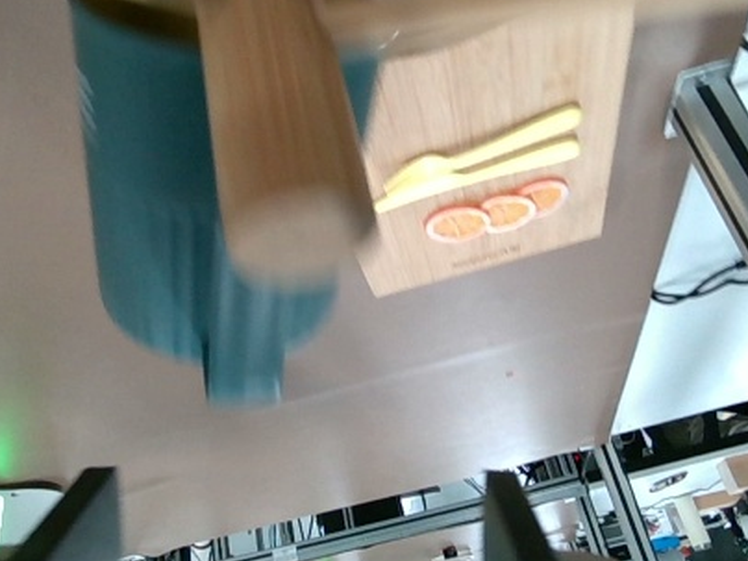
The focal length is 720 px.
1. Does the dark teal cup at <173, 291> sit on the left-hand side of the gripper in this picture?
yes
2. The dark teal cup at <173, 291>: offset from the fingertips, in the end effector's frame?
0.031 m left, 0.051 m up and 0.012 m forward
